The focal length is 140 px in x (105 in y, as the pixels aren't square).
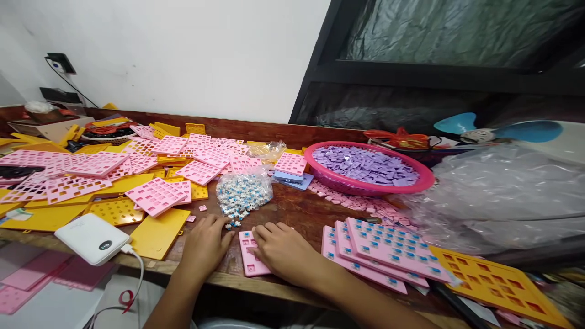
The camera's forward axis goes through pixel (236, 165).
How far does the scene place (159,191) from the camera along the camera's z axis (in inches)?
15.97

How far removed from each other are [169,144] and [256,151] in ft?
1.224

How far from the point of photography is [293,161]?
1.822ft

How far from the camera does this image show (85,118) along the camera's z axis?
29.06 inches

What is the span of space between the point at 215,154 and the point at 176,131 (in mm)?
389

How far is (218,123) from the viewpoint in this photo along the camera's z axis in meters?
0.730

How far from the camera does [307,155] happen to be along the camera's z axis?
0.514 meters

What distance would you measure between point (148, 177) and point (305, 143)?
2.452 ft

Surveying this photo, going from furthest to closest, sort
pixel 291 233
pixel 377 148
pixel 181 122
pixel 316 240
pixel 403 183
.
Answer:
pixel 181 122, pixel 377 148, pixel 403 183, pixel 316 240, pixel 291 233

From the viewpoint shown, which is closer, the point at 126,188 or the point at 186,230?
the point at 186,230

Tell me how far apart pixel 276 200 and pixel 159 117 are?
0.790m

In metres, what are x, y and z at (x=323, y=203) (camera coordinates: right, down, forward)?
(0.279, 0.163, 0.465)

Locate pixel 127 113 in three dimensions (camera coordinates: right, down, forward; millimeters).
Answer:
(-595, -373, 792)

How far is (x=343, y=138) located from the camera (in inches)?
26.31

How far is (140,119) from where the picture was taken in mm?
792

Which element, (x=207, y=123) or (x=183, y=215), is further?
(x=207, y=123)

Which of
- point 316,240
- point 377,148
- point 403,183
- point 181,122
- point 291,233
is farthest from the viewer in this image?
point 181,122

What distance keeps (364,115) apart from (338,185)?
58.5 centimetres

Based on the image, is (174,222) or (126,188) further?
(126,188)

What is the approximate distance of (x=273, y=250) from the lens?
25.1cm

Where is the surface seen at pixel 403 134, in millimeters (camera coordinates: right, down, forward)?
(725, -174, 627)

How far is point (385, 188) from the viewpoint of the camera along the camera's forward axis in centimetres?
40.4

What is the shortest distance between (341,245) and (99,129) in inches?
39.70
